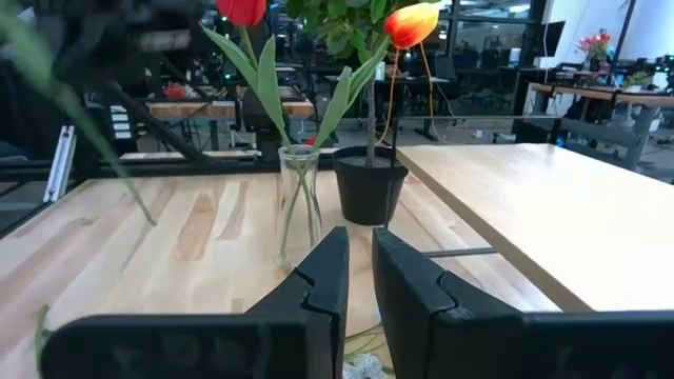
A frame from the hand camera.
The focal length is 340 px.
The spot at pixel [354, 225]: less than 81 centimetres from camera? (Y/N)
Y
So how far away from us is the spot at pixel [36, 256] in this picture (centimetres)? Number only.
42
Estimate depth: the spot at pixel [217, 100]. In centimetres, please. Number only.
168
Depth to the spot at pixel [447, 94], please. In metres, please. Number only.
4.64
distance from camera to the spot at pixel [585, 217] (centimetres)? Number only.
23
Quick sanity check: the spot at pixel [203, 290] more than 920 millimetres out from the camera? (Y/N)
N
